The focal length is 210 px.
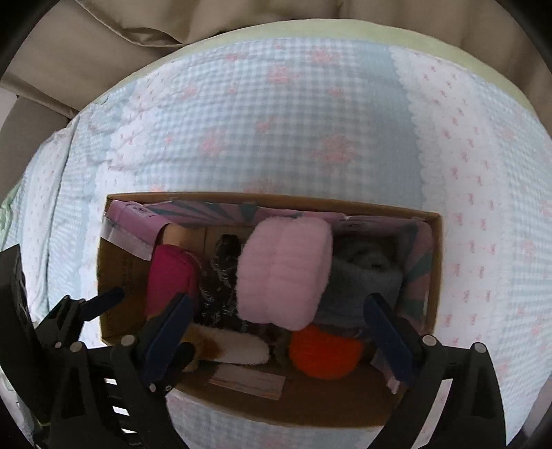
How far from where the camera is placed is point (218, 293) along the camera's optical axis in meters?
0.207

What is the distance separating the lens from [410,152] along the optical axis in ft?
0.644

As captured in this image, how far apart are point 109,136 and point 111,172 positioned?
12.6 cm

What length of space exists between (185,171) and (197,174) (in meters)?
0.024

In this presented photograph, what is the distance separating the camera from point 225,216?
0.182 metres

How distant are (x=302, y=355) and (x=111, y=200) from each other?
0.241m

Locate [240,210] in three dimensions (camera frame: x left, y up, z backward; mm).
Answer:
(27, 17, -159)

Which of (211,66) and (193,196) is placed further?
(211,66)

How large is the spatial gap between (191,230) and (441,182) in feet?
1.002

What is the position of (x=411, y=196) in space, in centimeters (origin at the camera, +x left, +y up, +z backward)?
(-14.8, 3.9, -19.2)

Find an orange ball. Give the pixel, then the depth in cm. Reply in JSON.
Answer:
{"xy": [324, 352], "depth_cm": 15.1}

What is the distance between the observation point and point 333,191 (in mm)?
213

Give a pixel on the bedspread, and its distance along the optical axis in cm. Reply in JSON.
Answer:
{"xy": [276, 121], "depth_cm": 24.0}

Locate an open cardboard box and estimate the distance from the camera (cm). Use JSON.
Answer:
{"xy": [114, 276], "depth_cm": 18.4}

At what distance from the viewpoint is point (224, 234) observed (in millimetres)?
225

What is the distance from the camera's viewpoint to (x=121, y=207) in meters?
0.181

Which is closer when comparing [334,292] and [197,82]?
[334,292]

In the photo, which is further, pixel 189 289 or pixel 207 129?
pixel 207 129

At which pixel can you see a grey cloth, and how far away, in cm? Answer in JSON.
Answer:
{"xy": [362, 284], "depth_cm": 14.0}

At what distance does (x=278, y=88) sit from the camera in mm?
246

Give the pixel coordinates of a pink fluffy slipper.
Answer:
(282,269)

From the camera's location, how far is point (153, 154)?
0.935 feet
